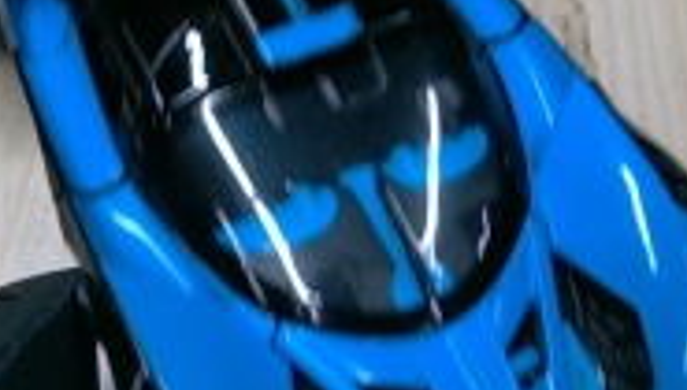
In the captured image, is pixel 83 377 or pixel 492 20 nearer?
pixel 83 377

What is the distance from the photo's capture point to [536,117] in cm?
9.8

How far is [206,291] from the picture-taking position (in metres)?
0.09

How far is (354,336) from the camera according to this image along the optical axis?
8.2 cm

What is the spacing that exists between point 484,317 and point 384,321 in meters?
0.01

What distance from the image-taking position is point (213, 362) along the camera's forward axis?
0.08m

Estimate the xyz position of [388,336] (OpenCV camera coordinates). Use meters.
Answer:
(0.005, 0.015, 0.082)

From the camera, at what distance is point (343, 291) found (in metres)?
0.08

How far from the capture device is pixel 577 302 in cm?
8.6

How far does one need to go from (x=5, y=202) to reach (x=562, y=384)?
8.4 cm

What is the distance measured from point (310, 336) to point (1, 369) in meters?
0.03

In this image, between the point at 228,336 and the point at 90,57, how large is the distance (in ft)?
0.13

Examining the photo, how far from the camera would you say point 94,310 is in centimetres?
8.2

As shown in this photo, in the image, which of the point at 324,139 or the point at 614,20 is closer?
the point at 324,139

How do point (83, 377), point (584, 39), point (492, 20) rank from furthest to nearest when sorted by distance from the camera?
point (584, 39), point (492, 20), point (83, 377)

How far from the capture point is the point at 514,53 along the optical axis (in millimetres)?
103

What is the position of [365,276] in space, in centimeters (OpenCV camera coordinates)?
(0.2, 0.9, 8.5)

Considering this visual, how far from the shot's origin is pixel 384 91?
93 mm

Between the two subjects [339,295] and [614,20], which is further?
[614,20]

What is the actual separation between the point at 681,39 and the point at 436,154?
0.07 meters

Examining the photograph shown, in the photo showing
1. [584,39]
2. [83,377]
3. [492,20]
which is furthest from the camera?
[584,39]

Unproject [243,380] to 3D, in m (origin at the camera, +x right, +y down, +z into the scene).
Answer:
(-0.010, 0.019, 0.080)
